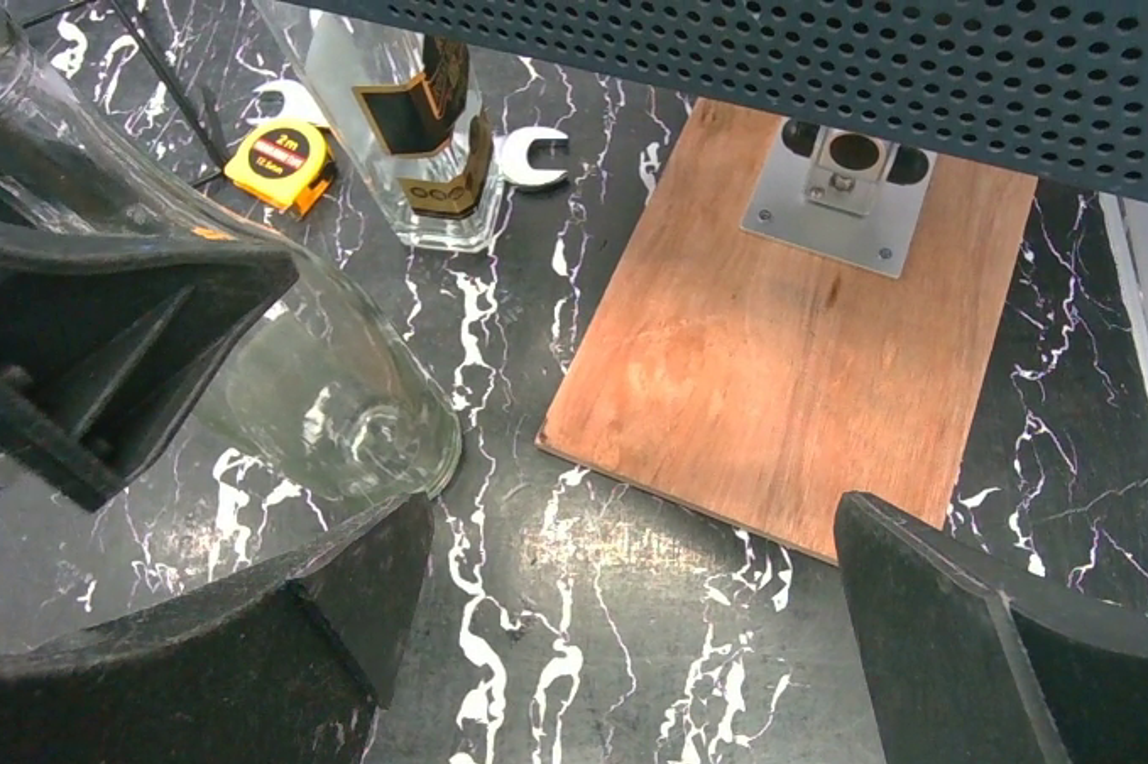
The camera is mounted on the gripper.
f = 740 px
Planning a pinch grasp: is the yellow tape measure narrower than the 3.6 inches finger gap? Yes or no?
=> yes
Distance from the wooden board located at column 775, row 376 to the yellow tape measure located at column 283, row 168 (inches)? Tell me briefly.
=> roughly 13.1 inches
How far off is the wooden board from whoever took this picture (inches)? Tell me briefly.
=> 16.3 inches or so.
